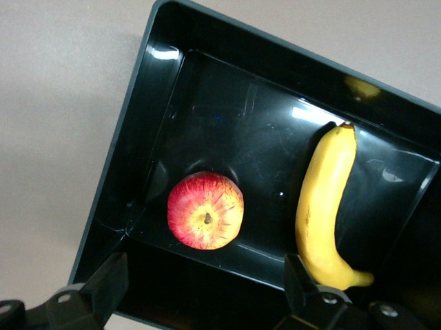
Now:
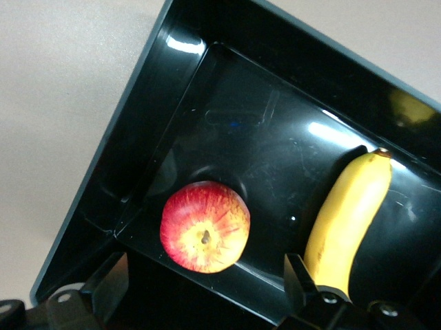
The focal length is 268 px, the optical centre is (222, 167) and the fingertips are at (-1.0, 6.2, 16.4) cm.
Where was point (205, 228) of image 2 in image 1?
[206, 210]
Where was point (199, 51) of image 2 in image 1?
[178, 60]
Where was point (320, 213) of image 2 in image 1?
[303, 185]
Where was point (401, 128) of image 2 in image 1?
[359, 103]
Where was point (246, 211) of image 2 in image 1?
[238, 191]
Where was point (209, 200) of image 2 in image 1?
[206, 186]
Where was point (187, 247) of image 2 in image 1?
[193, 229]
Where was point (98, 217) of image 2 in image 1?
[112, 218]
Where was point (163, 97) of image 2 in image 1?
[153, 103]
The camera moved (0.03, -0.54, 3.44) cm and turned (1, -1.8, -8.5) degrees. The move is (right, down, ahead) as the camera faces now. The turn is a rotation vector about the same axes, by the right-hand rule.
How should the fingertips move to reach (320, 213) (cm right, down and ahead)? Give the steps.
Same point in image 1: (303, 185)
Lens distortion: small
With the camera's turn undone = (303, 185) rotated by (-1, 1.8, 8.5) degrees = (308, 202)
Disparity in x = 308 − 320 = -12 px
Pixels from centre = 308 − 222 = 86 px
Depth = (focal length × move right − pixels from centre × move ahead) ÷ disparity = (268 × 0.03 − 86 × 3.44) ÷ (-12) = (8.04 − 295.84) ÷ (-12) = -287.8 ÷ (-12) = 24.0 cm
Right of the camera = (x − centre x) × depth ÷ focal length = (320 − 222) × 24.0 ÷ 268 = 8.8 cm
Down from the camera = (y − centre y) × depth ÷ focal length = (213 − 167) × 24.0 ÷ 268 = 4.1 cm
From the fingertips = (right, down, depth) − fingertips = (8.8, 4.1, 24.0) − (-1.0, 6.2, 16.4) = (9.8, -2.1, 7.6) cm
Would the fingertips close on that exact spot? no
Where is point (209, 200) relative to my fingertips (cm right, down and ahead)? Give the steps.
Same point in image 1: (206, 186)
Lens distortion: small
With the camera's turn undone = (206, 186) rotated by (-1, 1.8, 8.5) degrees = (211, 189)
Disparity in y = 189 − 200 = -11 px
Pixels from centre = 189 − 167 = 22 px
Depth = (focal length × move down − pixels from centre × move ahead) ÷ disparity = (268 × (-0.54) − 22 × 3.44) ÷ (-11) = (-144.72 − 75.68) ÷ (-11) = -220.4 ÷ (-11) = 20.0 cm
Right of the camera = (x − centre x) × depth ÷ focal length = (209 − 222) × 20.0 ÷ 268 = -1.0 cm
Down from the camera = (y − centre y) × depth ÷ focal length = (200 − 167) × 20.0 ÷ 268 = 2.5 cm
From the fingertips = (right, down, depth) − fingertips = (-1.0, 2.5, 20.0) − (-1.0, 6.2, 16.4) = (0.0, -3.7, 3.6) cm
Would the fingertips close on that exact spot? no
